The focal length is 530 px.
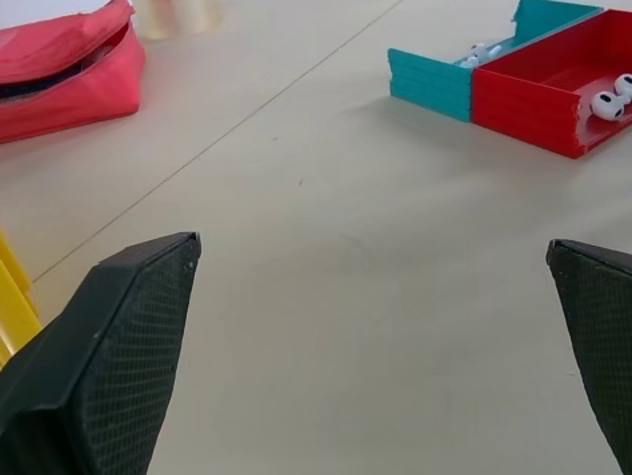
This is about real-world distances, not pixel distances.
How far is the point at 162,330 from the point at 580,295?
7.0cm

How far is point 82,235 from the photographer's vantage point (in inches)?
12.86

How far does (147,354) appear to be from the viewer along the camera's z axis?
0.076 m

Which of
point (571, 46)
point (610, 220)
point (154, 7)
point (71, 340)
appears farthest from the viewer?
point (154, 7)

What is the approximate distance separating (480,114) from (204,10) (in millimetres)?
420

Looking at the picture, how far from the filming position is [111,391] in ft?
0.215

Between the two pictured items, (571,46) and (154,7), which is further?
(154,7)

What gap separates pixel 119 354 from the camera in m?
0.067

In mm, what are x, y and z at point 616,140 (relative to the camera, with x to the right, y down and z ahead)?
(188, -61, 319)

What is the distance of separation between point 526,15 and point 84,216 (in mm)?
384

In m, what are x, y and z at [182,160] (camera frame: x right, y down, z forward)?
(-0.098, -0.057, 0.390)

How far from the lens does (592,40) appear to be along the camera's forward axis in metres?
0.392

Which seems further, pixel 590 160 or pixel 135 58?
pixel 135 58

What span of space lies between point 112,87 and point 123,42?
4.9 centimetres

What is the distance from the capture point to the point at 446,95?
1.206 feet

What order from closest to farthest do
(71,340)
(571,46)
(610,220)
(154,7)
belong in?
(71,340)
(610,220)
(571,46)
(154,7)

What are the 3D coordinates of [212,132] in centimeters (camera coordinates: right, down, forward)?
(-8.2, -8.4, 42.3)

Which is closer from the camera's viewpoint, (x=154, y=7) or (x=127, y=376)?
(x=127, y=376)

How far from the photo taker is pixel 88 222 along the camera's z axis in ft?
1.111

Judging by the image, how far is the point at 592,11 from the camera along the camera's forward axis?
39.2 centimetres

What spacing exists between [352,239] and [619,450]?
20.8cm

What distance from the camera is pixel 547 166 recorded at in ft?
1.009

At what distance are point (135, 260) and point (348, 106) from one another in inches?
14.37
